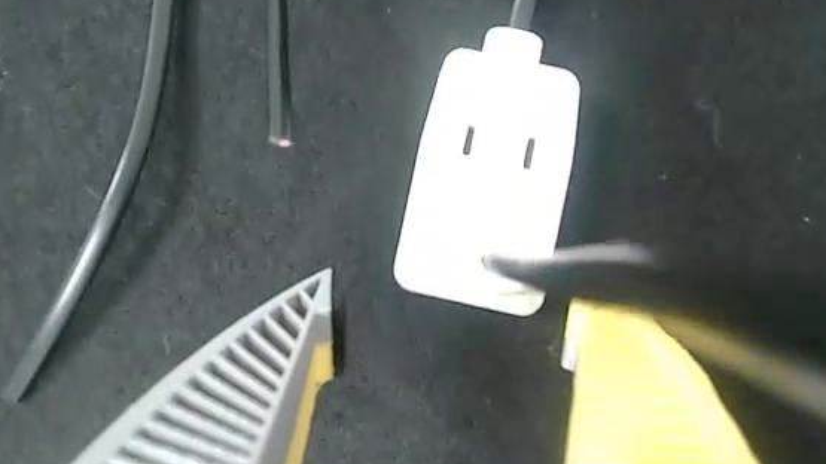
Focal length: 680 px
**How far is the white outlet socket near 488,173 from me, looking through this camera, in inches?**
4.9 in

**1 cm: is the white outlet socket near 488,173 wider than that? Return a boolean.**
true

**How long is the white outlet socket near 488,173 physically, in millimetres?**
54 mm

